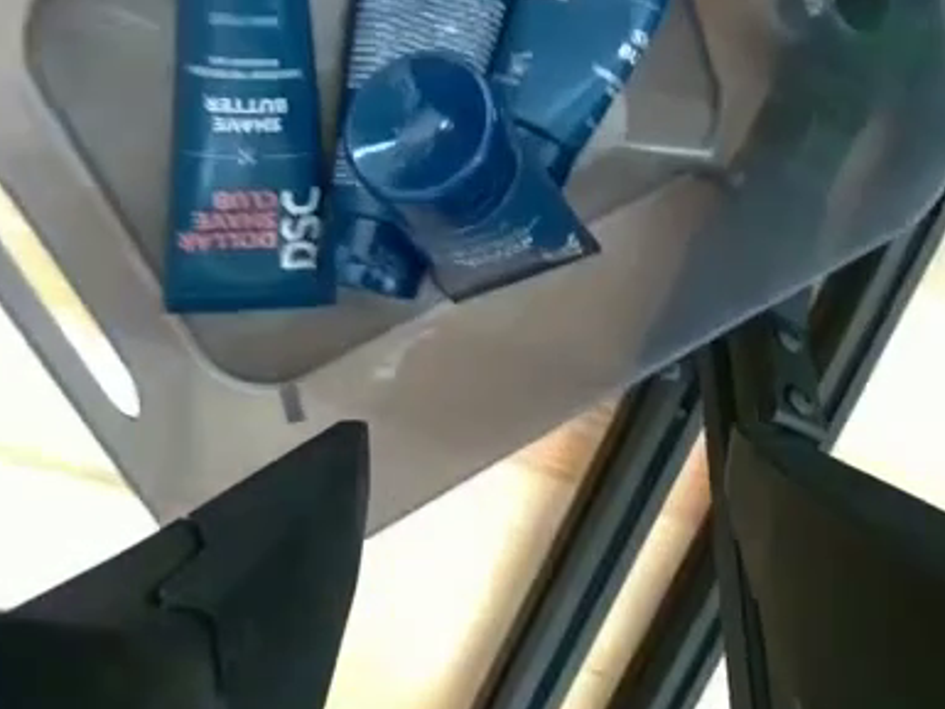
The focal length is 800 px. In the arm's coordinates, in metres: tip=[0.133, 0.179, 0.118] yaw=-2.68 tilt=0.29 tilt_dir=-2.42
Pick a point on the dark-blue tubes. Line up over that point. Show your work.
Dark-blue tubes: pixel (389, 106)
Where the gripper would land: (397, 272)
Offset right in the picture: about -0.006 m
Offset up in the picture: about 0.043 m
Picture right, in the arm's axes = (cos(yaw), sin(yaw)) = (cos(-2.68), sin(-2.68)) = (-0.895, -0.445)
Picture up, in the arm's axes = (-sin(yaw), cos(yaw)) = (0.445, -0.895)
Move = offset right * picture right + offset up * picture up = -0.006 * (-0.895, -0.445) + 0.043 * (0.445, -0.895) = (0.025, -0.036) m
Goal = tip + move = (0.133, 0.179) + (0.025, -0.036) = (0.158, 0.143) m
Distance to move = sqrt(0.025^2 + (-0.036)^2) = 0.044 m
Lined up already (within 0.02 m)? 0.044 >= 0.02, so no
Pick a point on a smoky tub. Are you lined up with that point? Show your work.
Smoky tub: pixel (11, 45)
Where the gripper would land: (397, 272)
Offset right in the picture: about -0.089 m
Offset up in the picture: about 0.057 m
Picture right, in the arm's axes = (cos(yaw), sin(yaw)) = (cos(-2.68), sin(-2.68)) = (-0.895, -0.445)
Picture up, in the arm's axes = (-sin(yaw), cos(yaw)) = (0.445, -0.895)
Move = offset right * picture right + offset up * picture up = -0.089 * (-0.895, -0.445) + 0.057 * (0.445, -0.895) = (0.105, -0.011) m
Goal = tip + move = (0.133, 0.179) + (0.105, -0.011) = (0.238, 0.168) m
Distance to move = sqrt(0.105^2 + (-0.011)^2) = 0.106 m
Lined up (within 0.02 m)? 0.106 >= 0.02, so no
